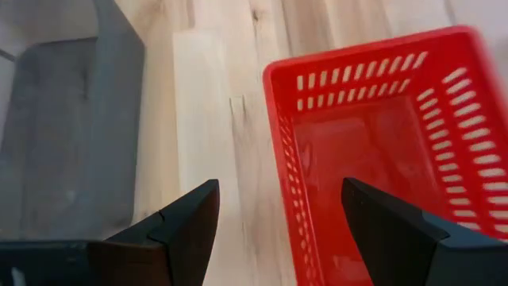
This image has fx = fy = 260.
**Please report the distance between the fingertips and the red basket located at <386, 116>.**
12.2 cm.

